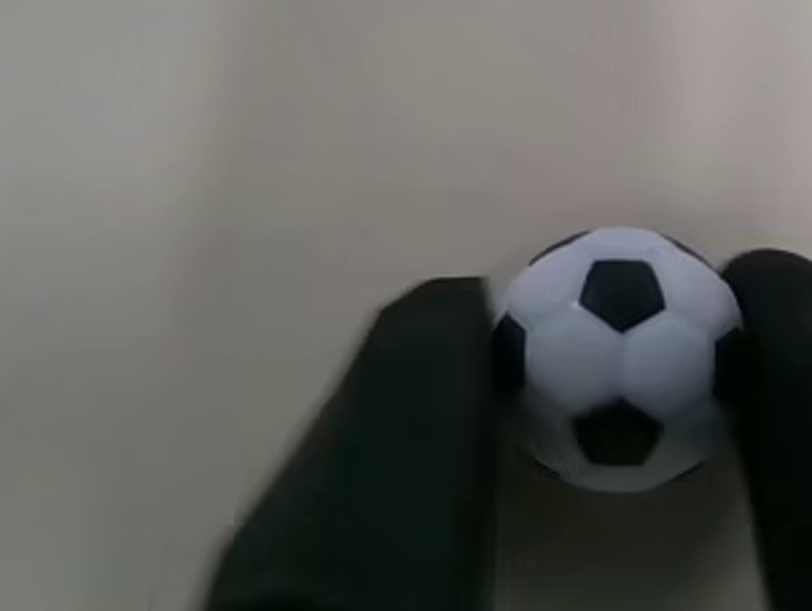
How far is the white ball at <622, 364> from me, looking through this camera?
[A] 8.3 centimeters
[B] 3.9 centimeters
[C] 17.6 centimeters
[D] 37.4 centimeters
[A] 8.3 centimeters

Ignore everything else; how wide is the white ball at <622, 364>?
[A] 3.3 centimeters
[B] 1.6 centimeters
[B] 1.6 centimeters

